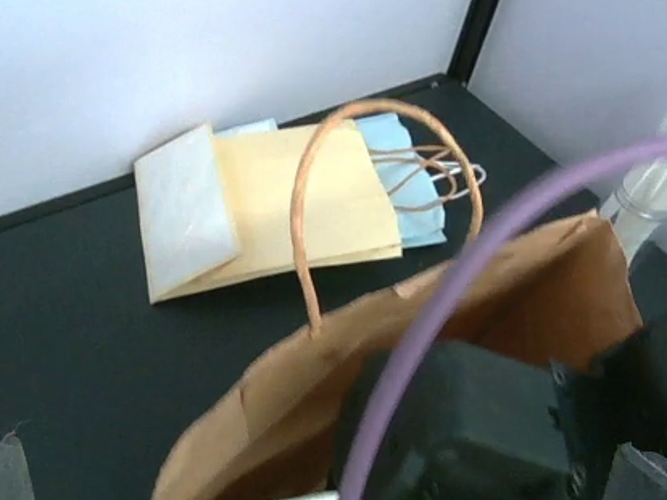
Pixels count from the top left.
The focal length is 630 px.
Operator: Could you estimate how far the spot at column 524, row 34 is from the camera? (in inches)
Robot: Its depth is about 35.7 in.
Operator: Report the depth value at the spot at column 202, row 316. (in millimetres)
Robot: It's 623 mm away.
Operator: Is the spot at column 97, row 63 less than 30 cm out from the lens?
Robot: no
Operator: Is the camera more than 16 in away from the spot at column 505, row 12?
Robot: yes
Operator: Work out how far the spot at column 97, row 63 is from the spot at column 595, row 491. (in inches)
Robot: Approximately 23.4 in.
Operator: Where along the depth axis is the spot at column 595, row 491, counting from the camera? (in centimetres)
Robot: Its depth is about 20.7 cm.
